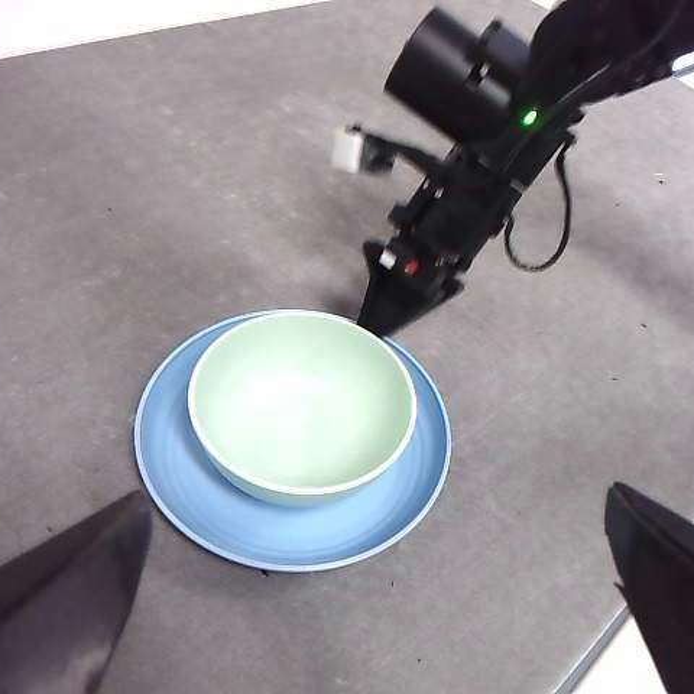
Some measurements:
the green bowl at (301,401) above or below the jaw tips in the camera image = above
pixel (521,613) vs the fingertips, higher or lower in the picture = lower
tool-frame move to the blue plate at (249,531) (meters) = 0.079 to the left; 0.168 down; 0.223 forward
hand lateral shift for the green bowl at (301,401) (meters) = 0.057 to the left
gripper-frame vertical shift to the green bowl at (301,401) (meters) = 0.127 down
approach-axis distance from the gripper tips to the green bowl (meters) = 0.316
